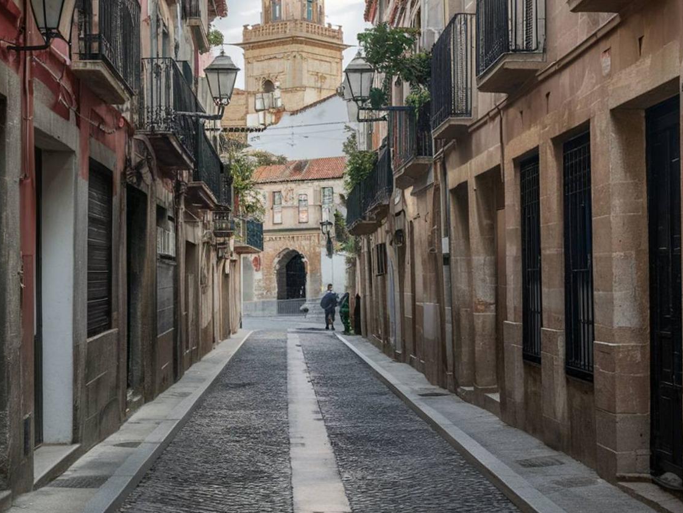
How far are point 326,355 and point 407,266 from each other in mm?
5991

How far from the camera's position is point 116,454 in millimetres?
10204

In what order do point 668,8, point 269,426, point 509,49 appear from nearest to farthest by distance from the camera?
point 668,8 → point 509,49 → point 269,426

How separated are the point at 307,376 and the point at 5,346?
515 inches

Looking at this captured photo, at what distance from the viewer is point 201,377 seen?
19.2 metres

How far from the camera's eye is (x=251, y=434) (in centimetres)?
1225

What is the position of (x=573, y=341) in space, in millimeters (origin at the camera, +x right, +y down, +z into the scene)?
(2019, 739, 9679)

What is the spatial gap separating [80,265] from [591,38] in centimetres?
483

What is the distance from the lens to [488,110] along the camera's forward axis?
13.1 meters

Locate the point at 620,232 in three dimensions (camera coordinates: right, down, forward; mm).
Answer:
(2061, -176, 8195)

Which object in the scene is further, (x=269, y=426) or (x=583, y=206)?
(x=269, y=426)

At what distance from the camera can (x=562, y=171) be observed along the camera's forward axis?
10.1 meters

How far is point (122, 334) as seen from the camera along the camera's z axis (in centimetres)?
1249

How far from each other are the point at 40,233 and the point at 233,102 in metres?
67.6

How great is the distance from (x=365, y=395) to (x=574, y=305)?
750cm

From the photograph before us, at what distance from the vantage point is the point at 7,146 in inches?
292

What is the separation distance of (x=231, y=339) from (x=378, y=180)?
1075cm

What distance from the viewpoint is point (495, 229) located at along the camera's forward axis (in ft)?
45.3

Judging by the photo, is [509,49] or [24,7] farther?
[509,49]

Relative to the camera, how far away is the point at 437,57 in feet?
49.3

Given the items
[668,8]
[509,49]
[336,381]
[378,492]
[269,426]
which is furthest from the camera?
[336,381]

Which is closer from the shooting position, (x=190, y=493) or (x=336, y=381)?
(x=190, y=493)

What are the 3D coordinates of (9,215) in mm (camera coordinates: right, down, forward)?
(-2217, -273, 7423)
